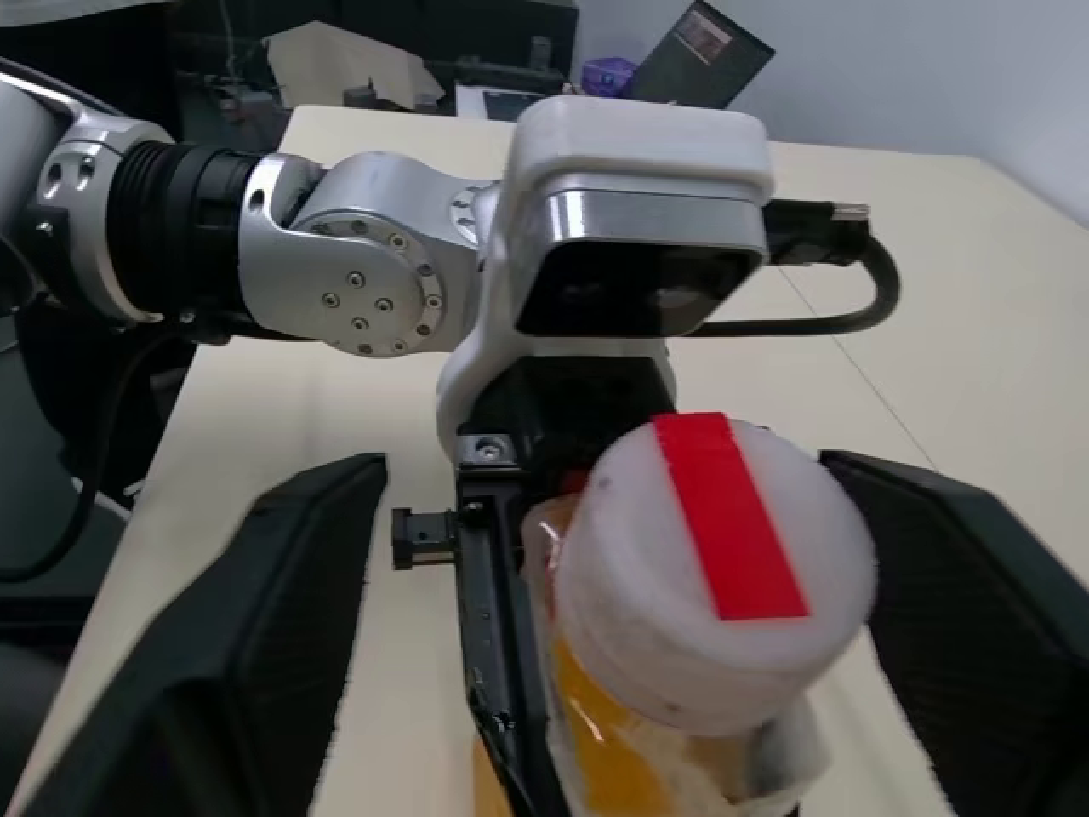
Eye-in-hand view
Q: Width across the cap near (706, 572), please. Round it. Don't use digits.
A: three centimetres
